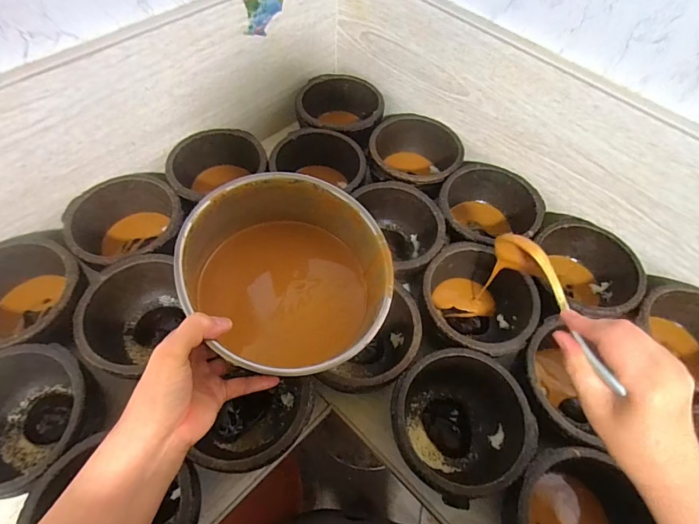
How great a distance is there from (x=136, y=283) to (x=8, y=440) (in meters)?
0.218

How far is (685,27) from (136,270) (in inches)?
25.80

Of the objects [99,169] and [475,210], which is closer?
[99,169]

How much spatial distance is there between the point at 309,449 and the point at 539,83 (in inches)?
46.48

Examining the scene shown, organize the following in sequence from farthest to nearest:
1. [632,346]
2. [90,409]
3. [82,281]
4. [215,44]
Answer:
[215,44], [82,281], [90,409], [632,346]

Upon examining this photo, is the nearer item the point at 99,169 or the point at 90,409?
the point at 90,409

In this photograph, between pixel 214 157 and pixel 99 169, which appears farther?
pixel 214 157

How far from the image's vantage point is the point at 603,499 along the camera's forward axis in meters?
0.448

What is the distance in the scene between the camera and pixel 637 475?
0.295 metres

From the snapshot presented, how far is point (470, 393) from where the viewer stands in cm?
49.9

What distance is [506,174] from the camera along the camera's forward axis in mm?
599

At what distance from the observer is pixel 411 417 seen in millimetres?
487

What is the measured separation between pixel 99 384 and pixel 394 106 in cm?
59.8

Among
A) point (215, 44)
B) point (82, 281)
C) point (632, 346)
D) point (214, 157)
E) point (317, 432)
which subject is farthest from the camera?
point (317, 432)

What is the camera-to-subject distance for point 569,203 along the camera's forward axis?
22.66 inches

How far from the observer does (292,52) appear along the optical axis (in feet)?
2.100

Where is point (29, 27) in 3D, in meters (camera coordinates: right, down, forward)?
(-0.321, -0.235, 0.400)

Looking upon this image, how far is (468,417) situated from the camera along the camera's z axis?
0.489 metres

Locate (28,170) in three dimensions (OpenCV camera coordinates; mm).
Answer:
(-386, -111, 479)

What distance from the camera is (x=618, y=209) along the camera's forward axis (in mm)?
532

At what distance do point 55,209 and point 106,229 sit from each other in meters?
0.066

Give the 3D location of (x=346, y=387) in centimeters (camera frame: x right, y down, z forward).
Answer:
(-0.3, 13.6, 43.2)

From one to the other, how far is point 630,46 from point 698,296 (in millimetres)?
329
